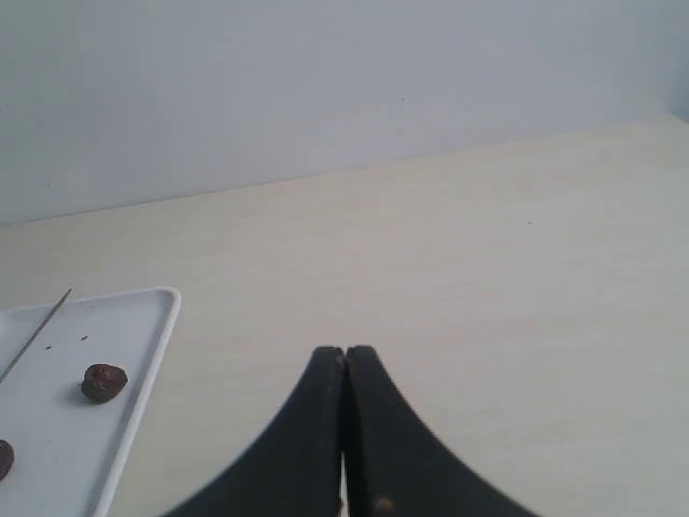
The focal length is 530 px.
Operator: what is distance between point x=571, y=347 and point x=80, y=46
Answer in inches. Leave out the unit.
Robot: 22.4
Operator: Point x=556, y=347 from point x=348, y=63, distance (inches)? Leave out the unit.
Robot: 15.4
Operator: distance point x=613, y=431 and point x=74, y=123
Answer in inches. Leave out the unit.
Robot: 24.6
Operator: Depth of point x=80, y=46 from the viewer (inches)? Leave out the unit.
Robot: 23.0
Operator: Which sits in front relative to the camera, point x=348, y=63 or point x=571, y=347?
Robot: point x=571, y=347
